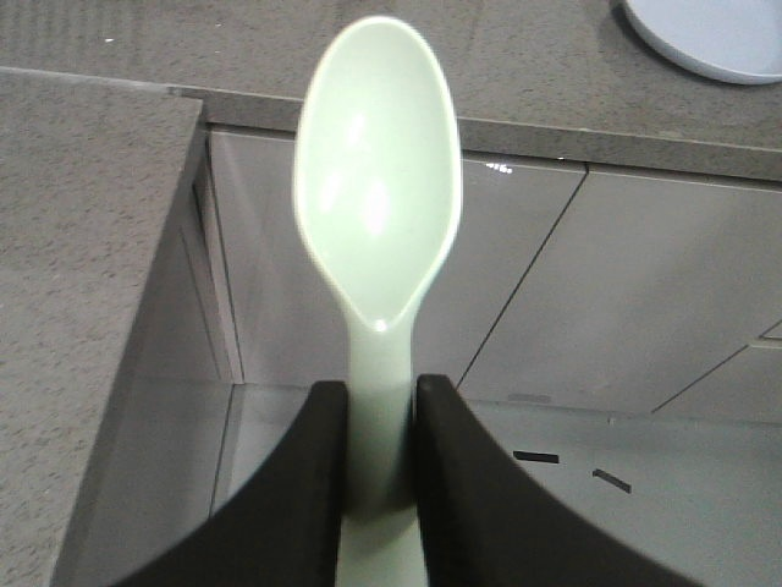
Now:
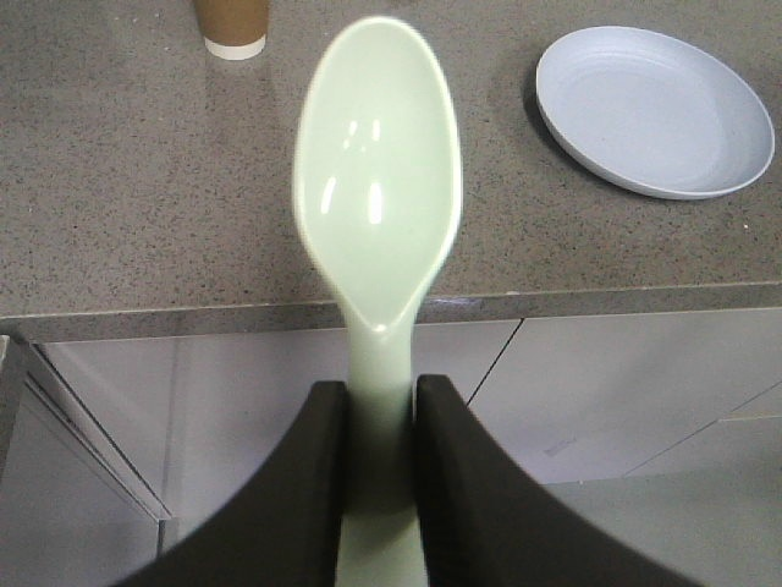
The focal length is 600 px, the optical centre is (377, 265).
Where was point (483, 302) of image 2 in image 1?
[558, 136]
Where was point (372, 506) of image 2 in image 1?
moved
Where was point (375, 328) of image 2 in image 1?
moved
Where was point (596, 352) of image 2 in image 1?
[646, 223]
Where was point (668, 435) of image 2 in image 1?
[701, 358]
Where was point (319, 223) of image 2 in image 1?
moved
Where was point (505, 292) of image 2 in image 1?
[578, 128]
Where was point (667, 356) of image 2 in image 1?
[708, 239]
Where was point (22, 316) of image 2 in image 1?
[212, 89]
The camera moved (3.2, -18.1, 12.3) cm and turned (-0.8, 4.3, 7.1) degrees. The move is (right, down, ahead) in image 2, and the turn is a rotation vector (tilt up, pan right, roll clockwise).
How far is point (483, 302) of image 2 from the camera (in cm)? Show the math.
Match in image 1: (558, 136)
Lens distortion: small
Corrected for the turn = (558, 136) rotated by (0.8, -4.3, -7.1) degrees = (493, 111)
Shift in y = 111 - 302 = -191 px
Pixels from centre = 111 - 265 = -154 px
Depth = (focal length × move down - pixels from centre × move ahead) / shift = (600 × (-18.1) - (-154) × 12.3) / (-191) = (-10860 - (-1894.2)) / (-191) = -8965.8 / (-191) = 46.9 cm
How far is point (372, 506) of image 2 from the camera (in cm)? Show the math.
Match in image 1: it moved, so can't triangulate
Estimated depth ≈ 11.3 cm
